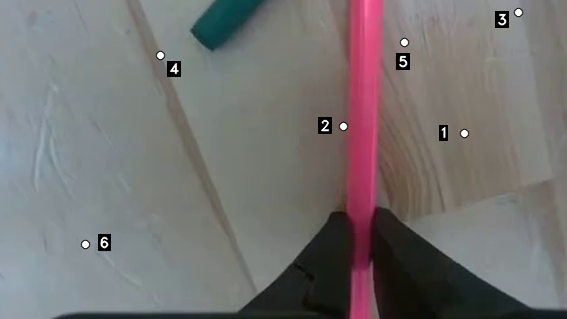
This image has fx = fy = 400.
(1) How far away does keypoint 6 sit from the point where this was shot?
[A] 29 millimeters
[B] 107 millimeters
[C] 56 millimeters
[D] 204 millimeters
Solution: [B] 107 millimeters
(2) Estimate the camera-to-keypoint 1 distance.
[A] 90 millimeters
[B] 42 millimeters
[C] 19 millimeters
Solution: [A] 90 millimeters
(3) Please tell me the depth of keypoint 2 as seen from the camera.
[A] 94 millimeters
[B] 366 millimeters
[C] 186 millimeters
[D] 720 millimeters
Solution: [A] 94 millimeters
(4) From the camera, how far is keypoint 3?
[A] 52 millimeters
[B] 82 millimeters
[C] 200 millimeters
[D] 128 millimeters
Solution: [B] 82 millimeters
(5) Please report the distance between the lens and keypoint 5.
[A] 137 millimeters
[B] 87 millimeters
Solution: [B] 87 millimeters
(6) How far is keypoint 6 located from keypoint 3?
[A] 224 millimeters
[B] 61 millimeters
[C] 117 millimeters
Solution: [C] 117 millimeters
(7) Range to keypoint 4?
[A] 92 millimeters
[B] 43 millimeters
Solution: [A] 92 millimeters
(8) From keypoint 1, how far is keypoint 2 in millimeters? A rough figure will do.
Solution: 29 millimeters
